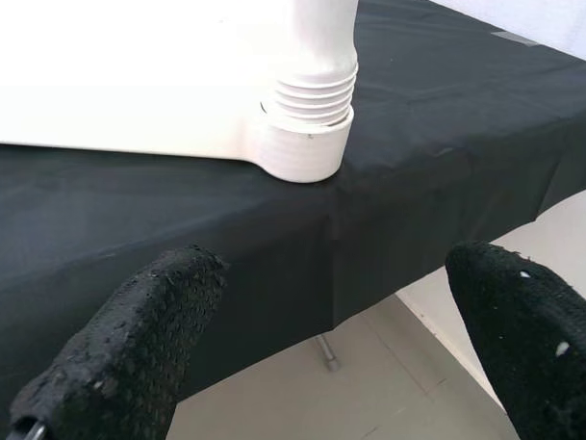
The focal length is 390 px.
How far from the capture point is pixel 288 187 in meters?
0.266

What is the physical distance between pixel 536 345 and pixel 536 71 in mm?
527

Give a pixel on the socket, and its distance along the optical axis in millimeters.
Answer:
(308, 137), 246 millimeters

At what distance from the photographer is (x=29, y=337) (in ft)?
0.632

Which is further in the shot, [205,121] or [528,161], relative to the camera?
[528,161]

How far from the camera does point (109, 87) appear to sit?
0.248 m

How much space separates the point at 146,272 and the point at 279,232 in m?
0.176

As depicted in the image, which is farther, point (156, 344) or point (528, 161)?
point (528, 161)

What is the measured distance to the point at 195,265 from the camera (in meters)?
0.089

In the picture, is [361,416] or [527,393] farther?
[361,416]

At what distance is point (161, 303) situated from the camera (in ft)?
0.236

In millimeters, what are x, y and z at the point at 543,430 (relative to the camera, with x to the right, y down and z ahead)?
(43, 36, 65)

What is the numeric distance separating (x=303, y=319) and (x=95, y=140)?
0.643 feet

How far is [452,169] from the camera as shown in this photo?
0.319 m

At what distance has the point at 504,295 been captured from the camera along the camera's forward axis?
77mm

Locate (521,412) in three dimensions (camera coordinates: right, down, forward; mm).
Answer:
(43, 36, 71)

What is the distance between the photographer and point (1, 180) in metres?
0.249

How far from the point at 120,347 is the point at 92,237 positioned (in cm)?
18.6
